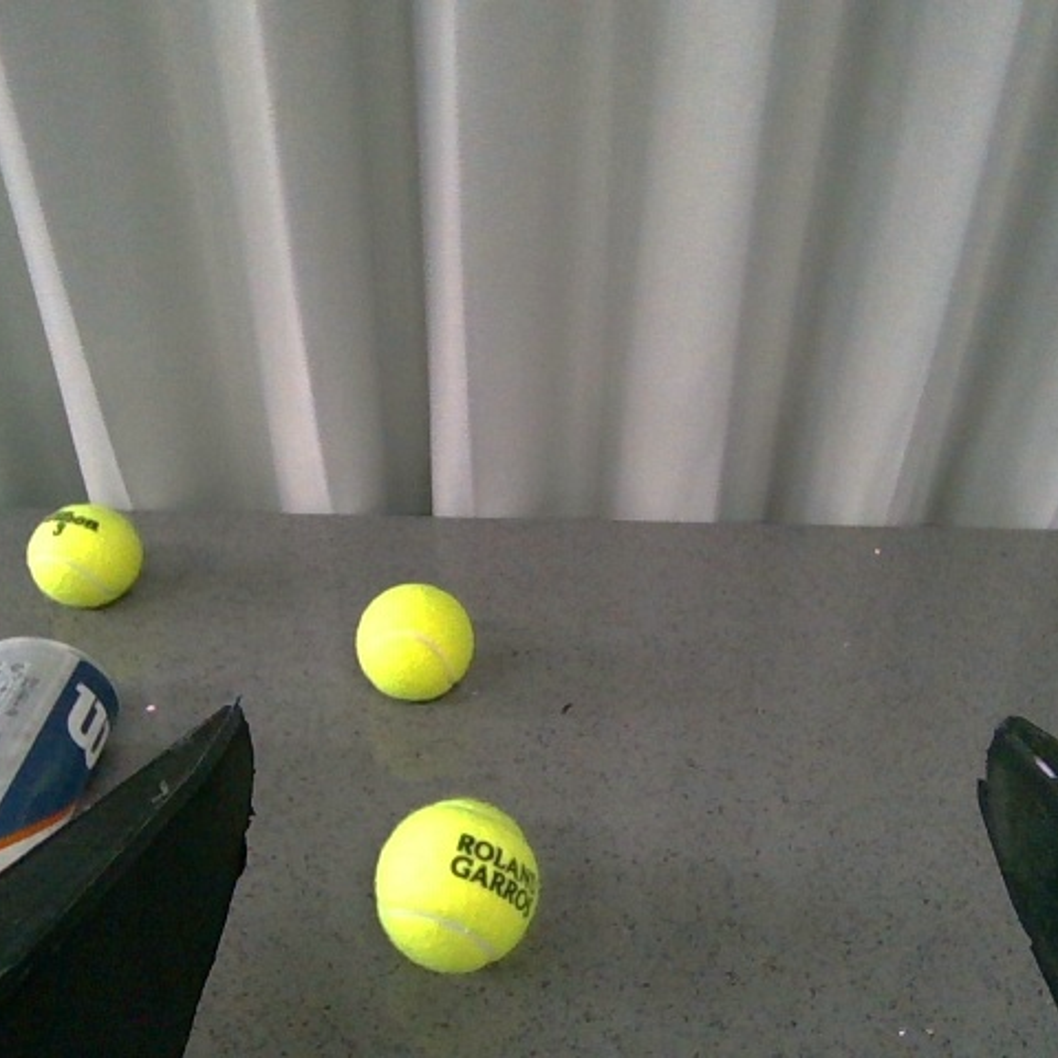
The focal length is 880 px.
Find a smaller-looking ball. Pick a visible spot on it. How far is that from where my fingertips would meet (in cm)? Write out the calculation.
Where the fingertips would meet: pixel (598, 736), depth ≈ 10.0 cm
Smaller-looking ball: pixel (417, 640), depth ≈ 49.0 cm
Ahead = object depth − fingertip depth = 49.0 − 10.0 = 39.0 cm
Right of the fingertips ≈ -7.0 cm
Down from the fingertips ≈ 3.4 cm
Distance = √(ahead² + right² + down²) = √(39.0² + (-7.0)² + 3.4²) = 39.8 cm
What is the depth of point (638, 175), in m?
0.61
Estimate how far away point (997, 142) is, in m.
0.57
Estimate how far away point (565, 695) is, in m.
0.53
